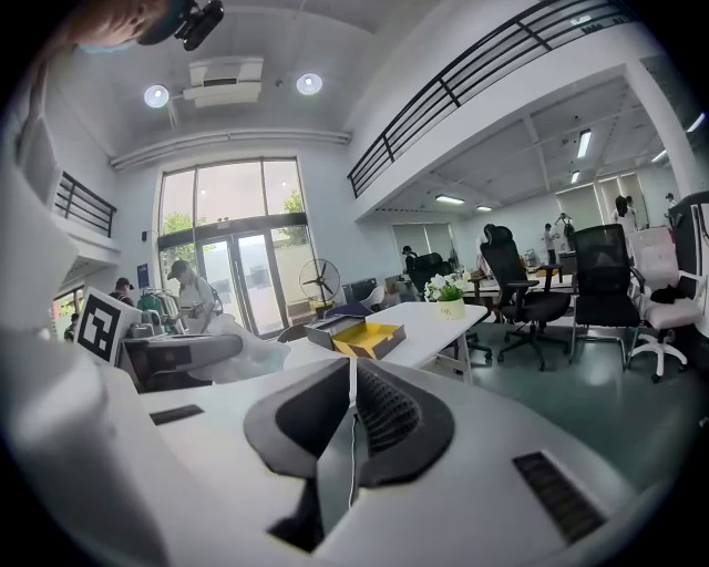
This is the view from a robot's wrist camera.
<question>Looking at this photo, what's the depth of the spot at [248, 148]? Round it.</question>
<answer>Around 120 inches.</answer>
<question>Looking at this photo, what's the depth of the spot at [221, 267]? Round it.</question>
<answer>Around 118 inches.</answer>
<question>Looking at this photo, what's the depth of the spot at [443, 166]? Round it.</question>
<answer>Around 100 inches.</answer>
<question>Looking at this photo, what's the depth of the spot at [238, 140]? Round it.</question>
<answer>Around 111 inches.</answer>
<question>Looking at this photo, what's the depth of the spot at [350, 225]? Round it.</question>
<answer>Around 162 inches.</answer>
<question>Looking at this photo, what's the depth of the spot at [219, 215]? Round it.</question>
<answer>Around 118 inches.</answer>
